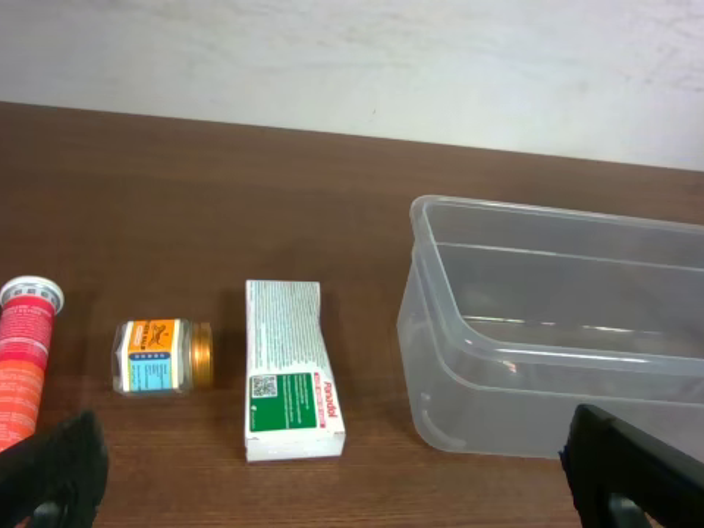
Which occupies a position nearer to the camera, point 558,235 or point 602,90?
point 558,235

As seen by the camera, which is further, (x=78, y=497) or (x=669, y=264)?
(x=669, y=264)

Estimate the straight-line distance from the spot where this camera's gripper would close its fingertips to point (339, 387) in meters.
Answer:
0.210

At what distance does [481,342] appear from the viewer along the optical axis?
0.697ft

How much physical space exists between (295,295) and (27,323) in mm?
155

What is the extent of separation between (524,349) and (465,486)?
99mm

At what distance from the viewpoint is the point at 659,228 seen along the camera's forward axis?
327mm

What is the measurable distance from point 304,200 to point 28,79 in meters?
0.353

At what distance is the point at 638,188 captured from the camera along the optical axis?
634 mm

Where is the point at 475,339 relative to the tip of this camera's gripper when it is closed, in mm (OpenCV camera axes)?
(58, 0, 118)

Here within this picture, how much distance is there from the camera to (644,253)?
338mm

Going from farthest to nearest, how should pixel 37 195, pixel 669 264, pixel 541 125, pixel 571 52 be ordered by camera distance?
pixel 541 125
pixel 571 52
pixel 37 195
pixel 669 264

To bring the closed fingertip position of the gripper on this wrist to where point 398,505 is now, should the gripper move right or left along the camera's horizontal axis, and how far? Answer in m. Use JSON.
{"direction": "right", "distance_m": 0.027}

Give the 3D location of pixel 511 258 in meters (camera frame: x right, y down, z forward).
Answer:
(0.111, -0.004, 0.335)

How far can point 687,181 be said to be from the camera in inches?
27.09

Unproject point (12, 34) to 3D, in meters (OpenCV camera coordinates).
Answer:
(-0.363, -0.246, 0.497)

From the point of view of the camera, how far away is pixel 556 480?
0.273 meters

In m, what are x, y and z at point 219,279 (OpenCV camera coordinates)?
(-0.101, 0.012, 0.360)

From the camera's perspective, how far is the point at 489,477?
0.268 meters

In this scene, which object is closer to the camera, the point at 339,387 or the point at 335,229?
the point at 339,387

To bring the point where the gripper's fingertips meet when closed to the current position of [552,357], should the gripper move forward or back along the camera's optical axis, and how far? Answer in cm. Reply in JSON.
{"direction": "forward", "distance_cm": 11.8}

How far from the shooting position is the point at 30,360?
0.245 m

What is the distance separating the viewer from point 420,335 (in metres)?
0.275

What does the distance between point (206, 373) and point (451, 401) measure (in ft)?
0.431

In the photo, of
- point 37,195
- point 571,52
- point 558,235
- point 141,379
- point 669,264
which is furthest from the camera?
point 571,52

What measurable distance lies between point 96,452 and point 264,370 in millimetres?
173

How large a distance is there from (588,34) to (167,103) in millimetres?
511
